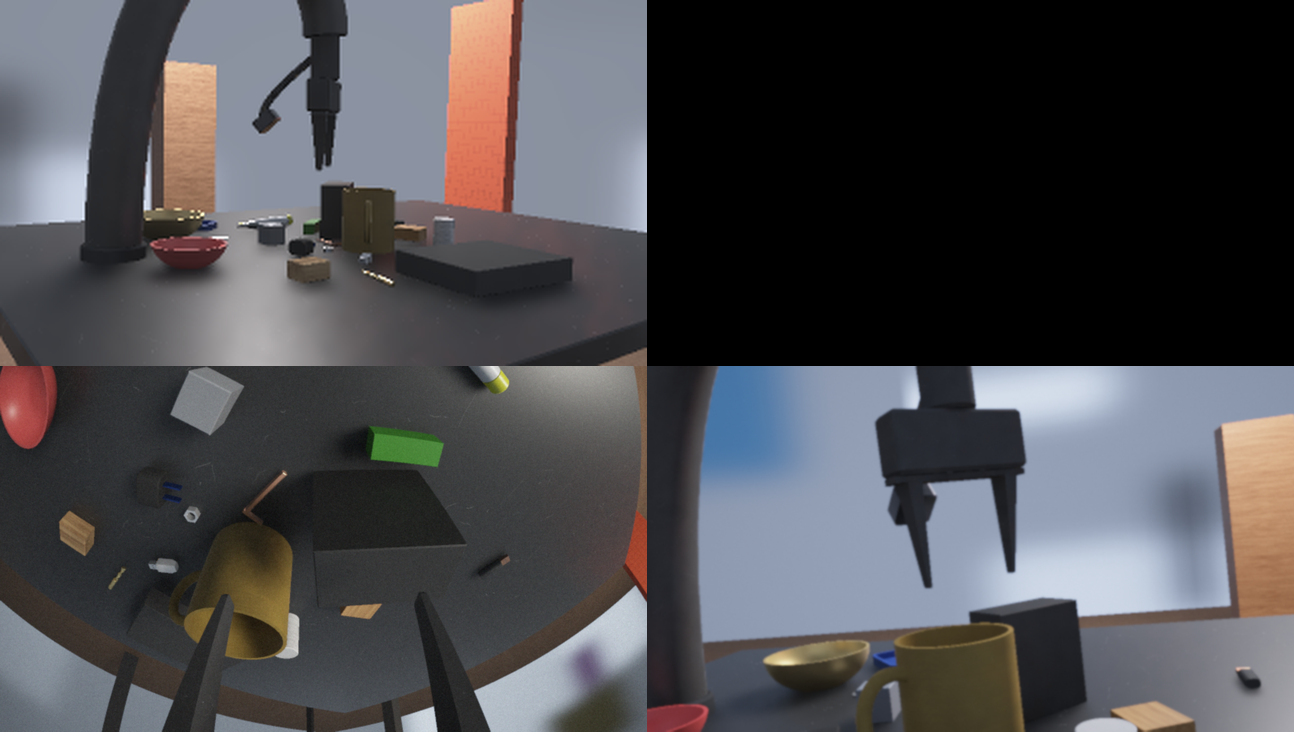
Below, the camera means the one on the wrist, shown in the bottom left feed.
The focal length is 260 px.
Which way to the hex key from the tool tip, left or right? Left.
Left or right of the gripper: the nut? Left.
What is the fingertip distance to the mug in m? 0.085 m.
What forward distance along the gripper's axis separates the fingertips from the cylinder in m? 0.085 m.
